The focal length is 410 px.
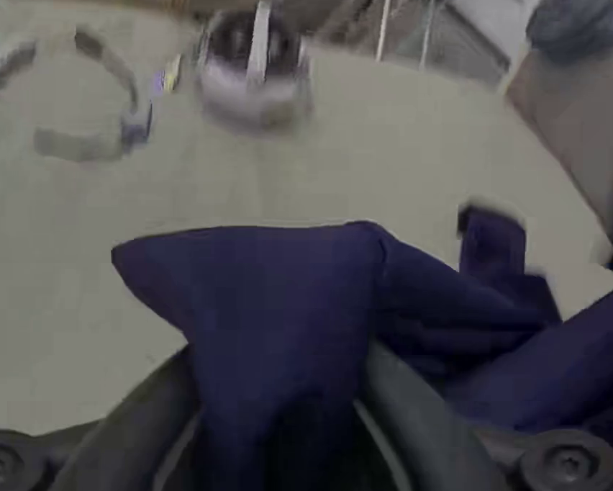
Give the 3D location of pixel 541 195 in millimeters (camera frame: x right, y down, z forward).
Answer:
(479, -75, 753)

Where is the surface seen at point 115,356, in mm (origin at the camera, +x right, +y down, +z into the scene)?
(-172, 112, 355)

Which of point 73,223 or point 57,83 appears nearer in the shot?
point 73,223

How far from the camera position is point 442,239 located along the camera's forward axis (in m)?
0.586

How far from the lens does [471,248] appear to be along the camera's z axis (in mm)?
568

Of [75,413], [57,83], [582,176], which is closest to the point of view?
[75,413]

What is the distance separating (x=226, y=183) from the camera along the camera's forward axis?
0.524 m

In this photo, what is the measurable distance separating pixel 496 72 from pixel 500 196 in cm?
252.0

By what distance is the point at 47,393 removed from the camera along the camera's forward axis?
0.310 metres

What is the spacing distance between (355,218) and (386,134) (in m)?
0.233

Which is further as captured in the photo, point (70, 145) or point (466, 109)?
point (466, 109)

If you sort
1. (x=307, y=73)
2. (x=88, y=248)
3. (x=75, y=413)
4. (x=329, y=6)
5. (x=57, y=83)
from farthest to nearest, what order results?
(x=329, y=6), (x=307, y=73), (x=57, y=83), (x=88, y=248), (x=75, y=413)

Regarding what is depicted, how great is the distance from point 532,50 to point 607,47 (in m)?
0.252

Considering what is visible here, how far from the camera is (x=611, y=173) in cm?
73.8

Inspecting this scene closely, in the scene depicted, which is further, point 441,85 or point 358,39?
point 358,39

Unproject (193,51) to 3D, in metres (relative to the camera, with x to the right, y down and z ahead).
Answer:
(-0.211, -0.351, 0.675)

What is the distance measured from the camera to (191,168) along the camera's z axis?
1.701 ft

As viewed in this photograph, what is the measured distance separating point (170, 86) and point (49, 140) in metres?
0.229

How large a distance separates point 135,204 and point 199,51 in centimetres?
32.1

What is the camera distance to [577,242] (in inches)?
27.24

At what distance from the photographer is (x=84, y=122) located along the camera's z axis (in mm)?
501

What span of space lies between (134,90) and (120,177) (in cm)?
19.4

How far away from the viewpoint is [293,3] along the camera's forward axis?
1706 mm
